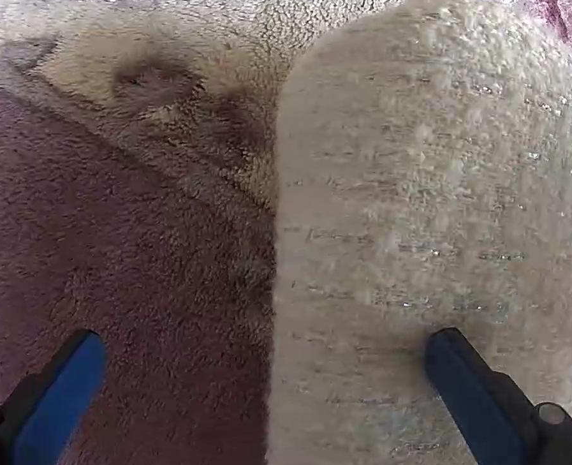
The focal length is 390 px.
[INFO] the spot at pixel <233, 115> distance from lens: 0.230 m.
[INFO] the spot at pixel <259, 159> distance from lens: 0.229 m.
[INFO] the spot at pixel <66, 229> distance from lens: 0.208 m.
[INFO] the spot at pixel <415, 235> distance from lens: 0.120 m.
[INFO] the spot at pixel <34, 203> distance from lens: 0.206 m.
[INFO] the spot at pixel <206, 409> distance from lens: 0.208 m.
